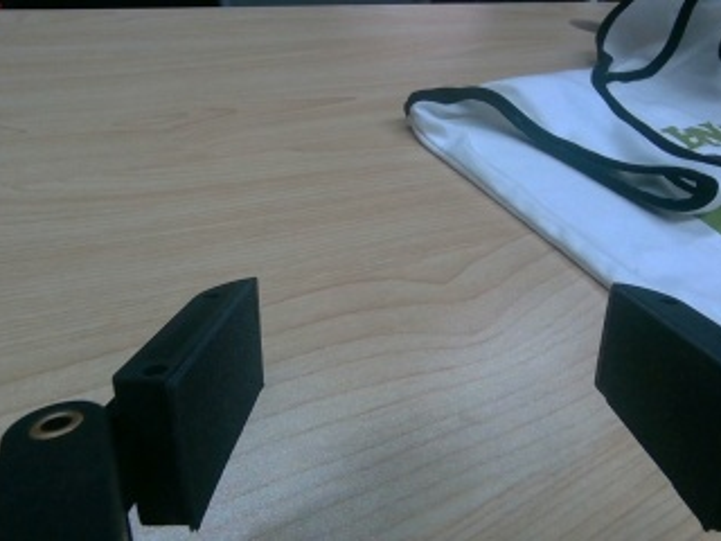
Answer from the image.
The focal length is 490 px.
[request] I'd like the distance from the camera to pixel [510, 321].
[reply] 16.8 cm
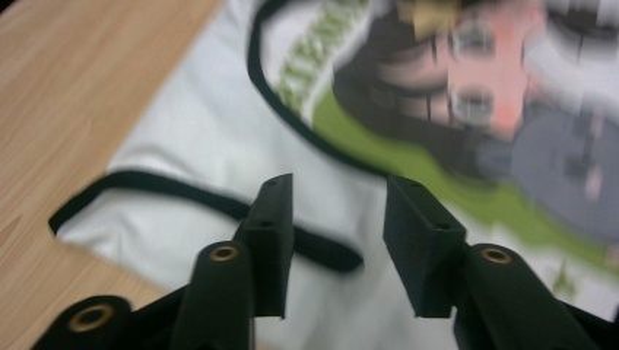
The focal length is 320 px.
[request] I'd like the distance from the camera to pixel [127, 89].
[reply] 22.0 cm
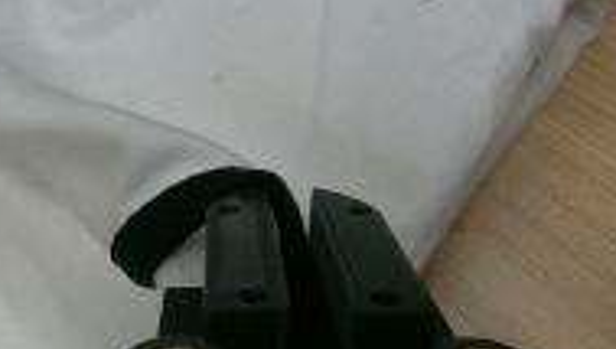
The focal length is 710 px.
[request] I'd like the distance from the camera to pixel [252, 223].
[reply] 9.6 cm
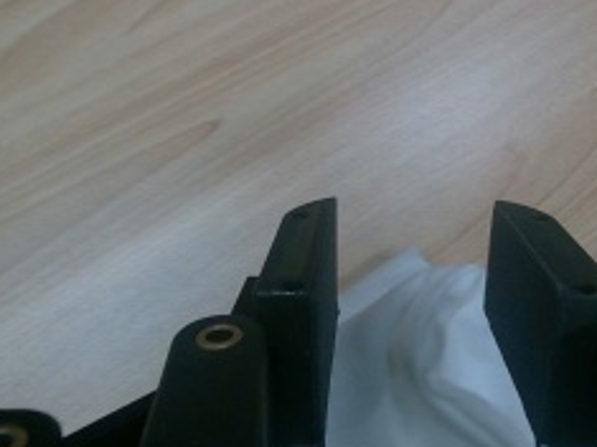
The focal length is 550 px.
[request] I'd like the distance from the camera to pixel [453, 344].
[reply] 12.0 cm
